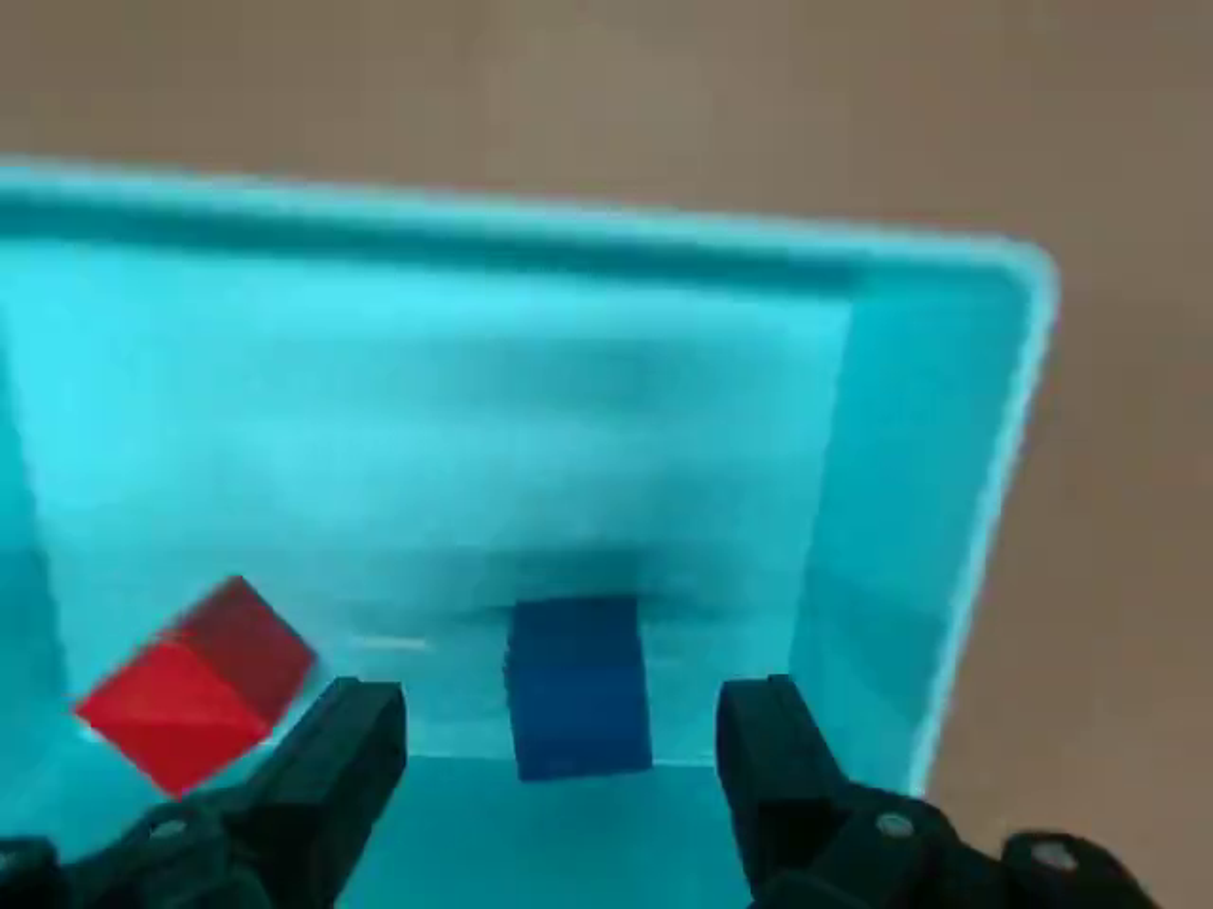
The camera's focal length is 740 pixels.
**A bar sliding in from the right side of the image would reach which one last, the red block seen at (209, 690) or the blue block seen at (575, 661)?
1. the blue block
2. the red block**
2.

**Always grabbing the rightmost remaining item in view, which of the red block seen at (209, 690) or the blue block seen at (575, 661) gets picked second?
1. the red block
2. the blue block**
1.

